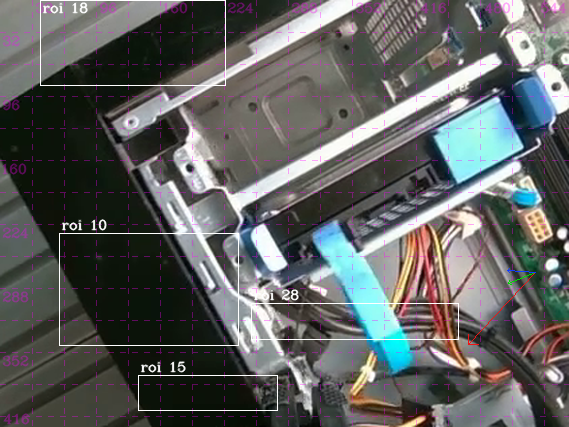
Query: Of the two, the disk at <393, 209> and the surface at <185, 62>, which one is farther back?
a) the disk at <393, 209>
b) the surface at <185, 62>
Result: a)
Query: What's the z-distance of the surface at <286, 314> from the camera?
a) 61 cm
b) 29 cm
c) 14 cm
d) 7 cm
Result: b)
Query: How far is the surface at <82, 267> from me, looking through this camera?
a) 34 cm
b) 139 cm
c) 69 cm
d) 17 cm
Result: d)
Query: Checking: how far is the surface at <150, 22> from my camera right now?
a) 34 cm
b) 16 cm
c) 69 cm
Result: b)
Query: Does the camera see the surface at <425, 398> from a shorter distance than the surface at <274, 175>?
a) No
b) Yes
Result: a)
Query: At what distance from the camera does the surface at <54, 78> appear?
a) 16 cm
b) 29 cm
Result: a)
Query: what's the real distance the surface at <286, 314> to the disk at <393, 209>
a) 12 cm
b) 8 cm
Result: a)
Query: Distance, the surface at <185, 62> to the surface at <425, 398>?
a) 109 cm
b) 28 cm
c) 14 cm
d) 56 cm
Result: b)
